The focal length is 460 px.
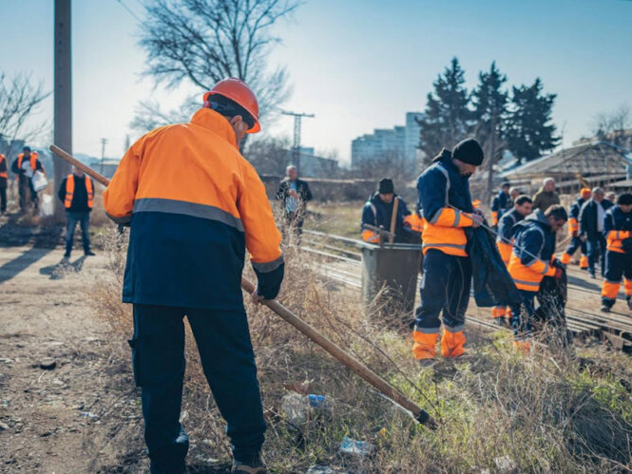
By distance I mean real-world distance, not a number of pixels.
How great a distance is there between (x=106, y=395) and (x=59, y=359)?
787 millimetres

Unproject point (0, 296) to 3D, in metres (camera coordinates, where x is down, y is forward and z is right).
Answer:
(0.68, 5.28, -3.61)

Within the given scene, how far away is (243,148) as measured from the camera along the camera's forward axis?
877 inches

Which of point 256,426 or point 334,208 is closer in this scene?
point 256,426

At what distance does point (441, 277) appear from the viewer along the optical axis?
3.95m

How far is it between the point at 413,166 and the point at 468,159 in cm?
4573

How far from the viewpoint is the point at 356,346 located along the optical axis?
373 cm

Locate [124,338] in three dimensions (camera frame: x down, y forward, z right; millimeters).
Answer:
(800, 3617, -1502)

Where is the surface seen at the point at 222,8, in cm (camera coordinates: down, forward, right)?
(-1031, 2064, -419)

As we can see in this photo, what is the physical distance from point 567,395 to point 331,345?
1756 mm

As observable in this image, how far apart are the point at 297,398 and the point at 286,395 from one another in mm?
139

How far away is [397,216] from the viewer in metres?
5.98

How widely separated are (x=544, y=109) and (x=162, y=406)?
42.9 metres

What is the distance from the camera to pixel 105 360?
3642 millimetres

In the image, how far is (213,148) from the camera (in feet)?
6.81

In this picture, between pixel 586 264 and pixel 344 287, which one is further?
pixel 586 264

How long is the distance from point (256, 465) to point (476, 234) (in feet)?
8.95

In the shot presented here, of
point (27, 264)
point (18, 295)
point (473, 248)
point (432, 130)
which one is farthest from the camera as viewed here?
point (432, 130)

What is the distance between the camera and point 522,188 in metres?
22.3

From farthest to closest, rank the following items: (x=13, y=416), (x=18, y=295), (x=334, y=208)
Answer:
(x=334, y=208), (x=18, y=295), (x=13, y=416)

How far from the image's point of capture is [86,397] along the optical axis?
3096 millimetres

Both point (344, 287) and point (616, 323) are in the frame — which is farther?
point (616, 323)

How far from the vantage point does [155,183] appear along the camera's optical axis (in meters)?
2.02
